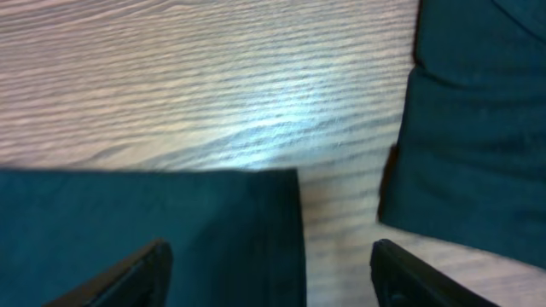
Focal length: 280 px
Prompt: Side offset from my fingertips to the black cloth at 82,217?
1) 11.4 centimetres to the left 2) 11.4 centimetres to the right
Response: 1

Prompt: Please estimate how far the black cloth at 82,217 lies ahead of the gripper tips along its pointing axis.
1) 15.7 centimetres 2) 6.1 centimetres 3) 9.8 centimetres
Response: 2

